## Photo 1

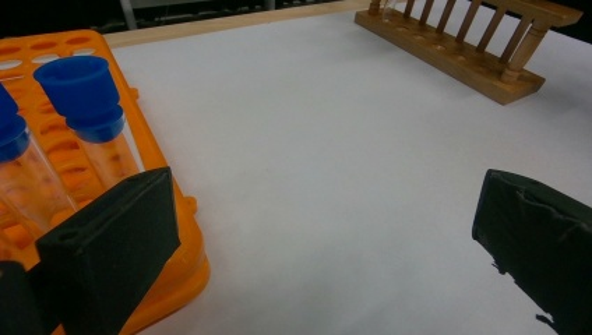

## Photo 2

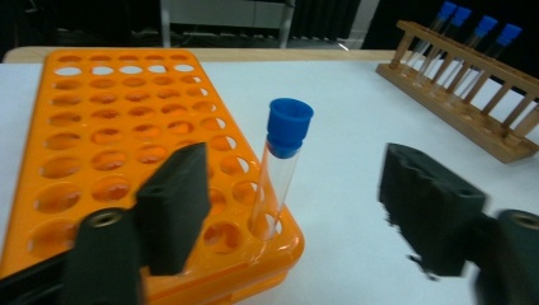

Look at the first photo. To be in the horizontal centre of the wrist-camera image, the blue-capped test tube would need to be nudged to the right.
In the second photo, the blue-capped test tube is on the right.
